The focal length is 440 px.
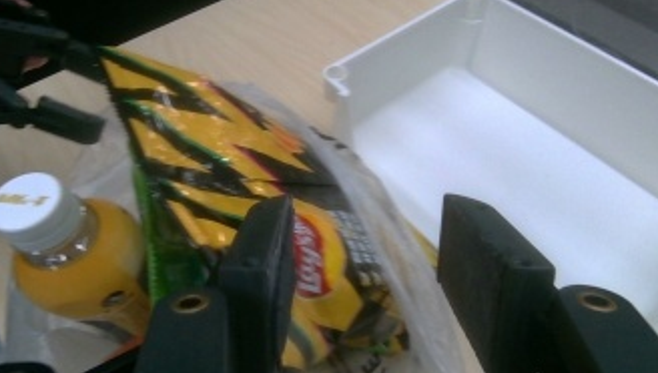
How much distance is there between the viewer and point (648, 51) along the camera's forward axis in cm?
148.0

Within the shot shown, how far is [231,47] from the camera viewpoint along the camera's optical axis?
1.623 ft

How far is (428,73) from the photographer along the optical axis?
443mm

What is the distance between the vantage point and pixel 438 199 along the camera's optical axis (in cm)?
37.0

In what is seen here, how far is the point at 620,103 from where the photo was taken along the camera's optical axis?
0.36 m

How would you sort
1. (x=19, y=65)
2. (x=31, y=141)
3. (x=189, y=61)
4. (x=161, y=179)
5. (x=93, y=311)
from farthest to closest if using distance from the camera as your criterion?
(x=189, y=61)
(x=31, y=141)
(x=19, y=65)
(x=93, y=311)
(x=161, y=179)

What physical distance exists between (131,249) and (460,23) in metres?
0.36

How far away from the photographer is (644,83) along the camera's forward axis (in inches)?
13.30

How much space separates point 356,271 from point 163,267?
8.8cm

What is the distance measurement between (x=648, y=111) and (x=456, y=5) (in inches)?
7.20

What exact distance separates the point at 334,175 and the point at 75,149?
30.3cm

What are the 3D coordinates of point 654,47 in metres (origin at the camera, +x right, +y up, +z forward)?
(1.110, 0.475, 1.488)

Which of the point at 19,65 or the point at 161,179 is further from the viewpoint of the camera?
the point at 19,65

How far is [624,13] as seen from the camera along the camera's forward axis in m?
1.60

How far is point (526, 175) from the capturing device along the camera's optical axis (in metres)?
0.38

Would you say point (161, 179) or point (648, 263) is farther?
point (648, 263)

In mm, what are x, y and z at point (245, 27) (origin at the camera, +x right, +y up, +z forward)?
(-98, 187, 516)

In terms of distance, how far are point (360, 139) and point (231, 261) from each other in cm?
34.3

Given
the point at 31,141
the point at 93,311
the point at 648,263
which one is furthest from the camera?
the point at 31,141

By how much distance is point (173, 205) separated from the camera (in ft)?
0.53

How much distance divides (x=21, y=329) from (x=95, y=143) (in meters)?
0.15

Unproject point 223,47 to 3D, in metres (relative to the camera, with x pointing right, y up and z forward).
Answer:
(-0.119, 0.157, 0.495)
